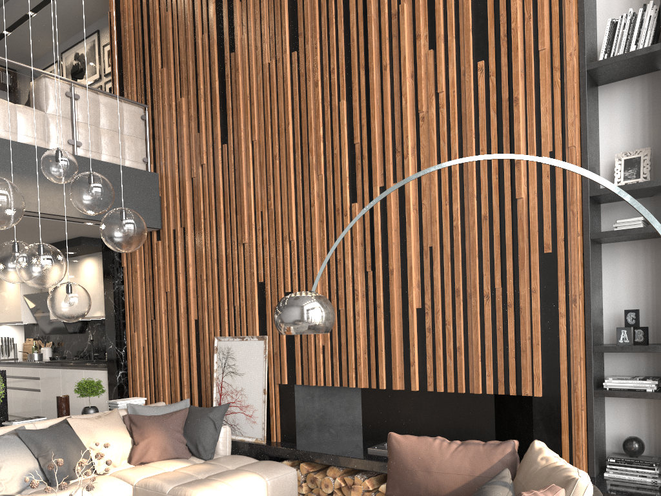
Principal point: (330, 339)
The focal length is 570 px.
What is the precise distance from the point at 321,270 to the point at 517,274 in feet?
5.36

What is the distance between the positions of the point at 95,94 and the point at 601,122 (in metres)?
4.72

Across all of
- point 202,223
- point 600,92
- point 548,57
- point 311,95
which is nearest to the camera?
point 548,57

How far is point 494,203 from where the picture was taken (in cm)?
392

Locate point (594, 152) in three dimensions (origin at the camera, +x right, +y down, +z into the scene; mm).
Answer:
(1787, -1273, 3830)

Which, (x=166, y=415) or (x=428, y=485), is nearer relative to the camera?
(x=428, y=485)

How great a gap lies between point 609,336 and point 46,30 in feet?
27.0

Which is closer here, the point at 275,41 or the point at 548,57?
the point at 548,57

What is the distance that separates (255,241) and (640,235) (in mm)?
3218

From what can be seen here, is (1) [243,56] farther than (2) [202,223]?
No

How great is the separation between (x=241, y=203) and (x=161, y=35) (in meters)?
2.26

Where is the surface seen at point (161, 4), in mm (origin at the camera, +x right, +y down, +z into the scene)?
(-1799, -3571, 6023)

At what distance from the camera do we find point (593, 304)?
377 cm

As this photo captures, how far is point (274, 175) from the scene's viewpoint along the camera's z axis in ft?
17.0

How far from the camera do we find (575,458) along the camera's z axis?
3.68 m

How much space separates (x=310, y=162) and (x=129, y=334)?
3.19 m

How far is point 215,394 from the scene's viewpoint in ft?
18.6

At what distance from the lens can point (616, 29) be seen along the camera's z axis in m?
3.62

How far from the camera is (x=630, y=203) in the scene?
2588 millimetres

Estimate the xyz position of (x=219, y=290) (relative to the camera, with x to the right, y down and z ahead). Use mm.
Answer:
(-1113, -493, 5680)

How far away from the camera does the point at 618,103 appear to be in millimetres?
3873

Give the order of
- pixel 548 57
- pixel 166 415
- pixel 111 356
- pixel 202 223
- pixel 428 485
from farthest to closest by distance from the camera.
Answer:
pixel 111 356
pixel 202 223
pixel 166 415
pixel 548 57
pixel 428 485

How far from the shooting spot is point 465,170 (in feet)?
13.3
